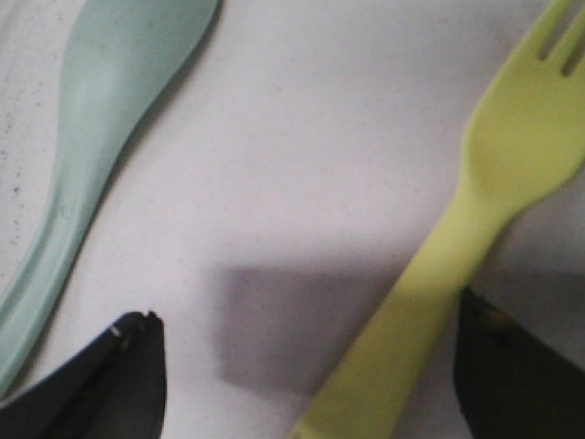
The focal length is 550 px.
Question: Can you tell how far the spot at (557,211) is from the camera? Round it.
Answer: about 13 centimeters

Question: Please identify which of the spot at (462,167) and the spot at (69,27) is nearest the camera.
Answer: the spot at (462,167)

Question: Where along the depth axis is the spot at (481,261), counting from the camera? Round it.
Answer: about 13 centimeters

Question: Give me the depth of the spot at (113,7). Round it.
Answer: about 15 centimeters

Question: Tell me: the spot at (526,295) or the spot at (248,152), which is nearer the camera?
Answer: the spot at (526,295)

